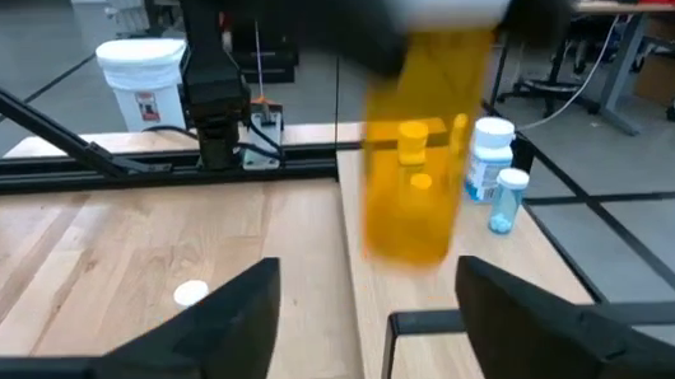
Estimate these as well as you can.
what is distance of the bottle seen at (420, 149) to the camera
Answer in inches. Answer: Roughly 3.3 in
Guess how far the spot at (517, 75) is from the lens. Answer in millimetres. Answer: Roughly 3358 mm
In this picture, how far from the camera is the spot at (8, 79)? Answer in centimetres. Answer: Roughly 322.7 cm
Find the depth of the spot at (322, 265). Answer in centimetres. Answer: Roughly 43.5 cm
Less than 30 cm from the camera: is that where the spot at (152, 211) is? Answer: No
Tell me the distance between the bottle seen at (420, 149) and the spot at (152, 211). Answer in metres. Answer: Roughly 0.501 m
